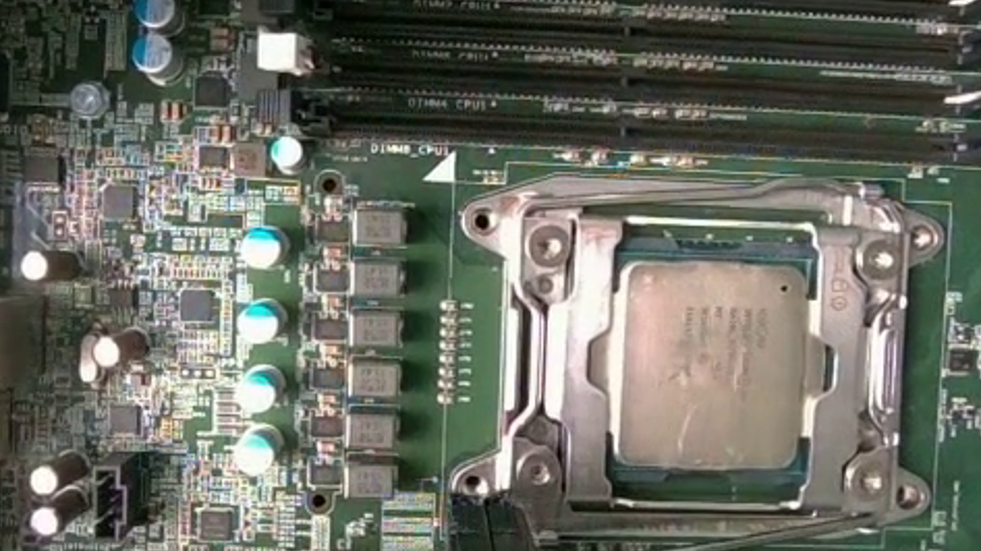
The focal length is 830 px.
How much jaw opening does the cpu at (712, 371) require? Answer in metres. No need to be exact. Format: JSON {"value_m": 0.04}
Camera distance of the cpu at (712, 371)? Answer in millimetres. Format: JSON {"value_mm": 169}
